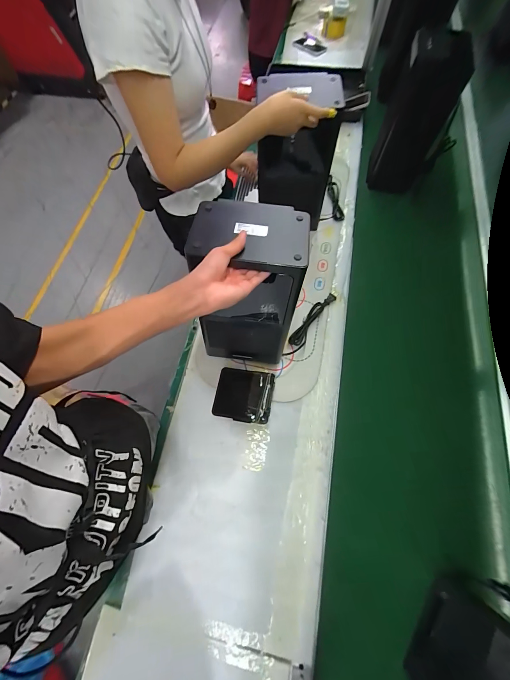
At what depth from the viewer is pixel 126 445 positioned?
1.358 feet

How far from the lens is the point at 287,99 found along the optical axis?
0.585 meters

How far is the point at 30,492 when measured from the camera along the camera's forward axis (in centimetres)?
25.6

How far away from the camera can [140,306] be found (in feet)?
1.205

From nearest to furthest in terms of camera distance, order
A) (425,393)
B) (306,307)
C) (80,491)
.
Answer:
(80,491) < (306,307) < (425,393)

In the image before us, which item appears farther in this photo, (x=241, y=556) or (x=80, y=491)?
(x=241, y=556)

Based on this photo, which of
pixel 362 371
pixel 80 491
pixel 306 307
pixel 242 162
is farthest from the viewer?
pixel 362 371

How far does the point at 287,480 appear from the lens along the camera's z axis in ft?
2.160

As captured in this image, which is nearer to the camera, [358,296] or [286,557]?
[286,557]

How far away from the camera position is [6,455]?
23.9 centimetres

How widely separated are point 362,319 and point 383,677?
1.030 meters

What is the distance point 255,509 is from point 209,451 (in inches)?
6.43

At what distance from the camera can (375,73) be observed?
110.7 cm

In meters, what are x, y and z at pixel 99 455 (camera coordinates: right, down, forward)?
(-0.211, 0.156, 0.385)

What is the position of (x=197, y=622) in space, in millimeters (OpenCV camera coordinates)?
(-115, 563, 567)

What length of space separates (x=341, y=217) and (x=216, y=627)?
3.587 ft

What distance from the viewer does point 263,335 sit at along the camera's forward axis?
63.3cm

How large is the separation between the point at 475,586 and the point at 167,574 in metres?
0.571

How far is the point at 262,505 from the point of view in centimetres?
63.9

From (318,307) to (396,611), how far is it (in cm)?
69.4

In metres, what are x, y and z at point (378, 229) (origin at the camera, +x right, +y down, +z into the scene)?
(0.473, -0.421, 1.088)

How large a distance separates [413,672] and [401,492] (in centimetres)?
52.9

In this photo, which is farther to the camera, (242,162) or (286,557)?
(242,162)
